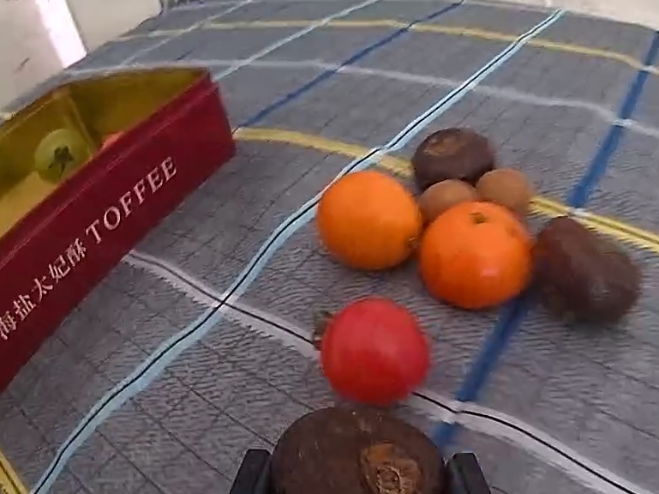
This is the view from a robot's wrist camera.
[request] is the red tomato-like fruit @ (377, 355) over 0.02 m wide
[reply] yes
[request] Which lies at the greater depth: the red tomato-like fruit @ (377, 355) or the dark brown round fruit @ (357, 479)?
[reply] the red tomato-like fruit
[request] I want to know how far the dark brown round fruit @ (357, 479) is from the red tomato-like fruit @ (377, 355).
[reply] 2.1 in
